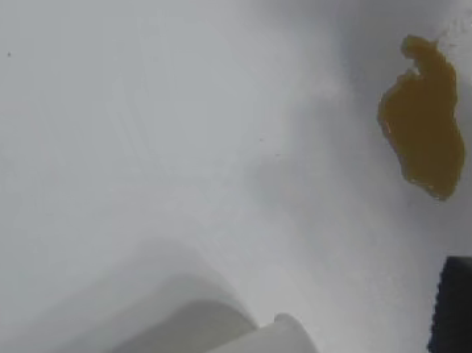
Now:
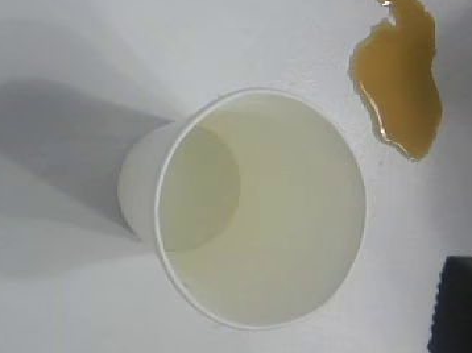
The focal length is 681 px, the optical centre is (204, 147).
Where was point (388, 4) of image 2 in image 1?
[412, 56]
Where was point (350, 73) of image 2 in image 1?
[378, 118]
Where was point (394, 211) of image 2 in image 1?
[423, 246]
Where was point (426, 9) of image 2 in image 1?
[447, 60]
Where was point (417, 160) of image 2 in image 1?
[442, 199]
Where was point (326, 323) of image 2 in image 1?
[361, 352]
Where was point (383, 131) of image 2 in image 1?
[410, 172]
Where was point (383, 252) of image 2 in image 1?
[413, 285]
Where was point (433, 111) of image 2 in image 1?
[456, 153]
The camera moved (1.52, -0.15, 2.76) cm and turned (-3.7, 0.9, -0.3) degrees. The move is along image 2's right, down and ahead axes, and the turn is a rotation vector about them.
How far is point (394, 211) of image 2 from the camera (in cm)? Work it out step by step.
Same point in image 1: (423, 246)
Lens distortion: small
With the camera's turn undone = (423, 246) rotated by (3.7, -0.9, 0.3) degrees = (409, 202)
Parallax in x = 409 − 394 = 15 px
Pixels from centre = 409 − 204 = 205 px
Depth = (focal length × move right − pixels from centre × move ahead) ÷ parallax = (681 × 1.52 − 205 × 2.76) ÷ 15 = (1035.12 − 565.8) ÷ 15 = 469.32 ÷ 15 = 31.3 cm
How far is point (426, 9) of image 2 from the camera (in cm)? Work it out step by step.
Same point in image 1: (447, 60)
Lens distortion: small
With the camera's turn undone = (447, 60) rotated by (3.7, -0.9, 0.3) degrees = (438, 17)
Parallax in x = 438 − 426 = 12 px
Pixels from centre = 438 − 204 = 234 px
Depth = (focal length × move right − pixels from centre × move ahead) ÷ parallax = (681 × 1.52 − 234 × 2.76) ÷ 12 = (1035.12 − 645.84) ÷ 12 = 389.28 ÷ 12 = 32.4 cm
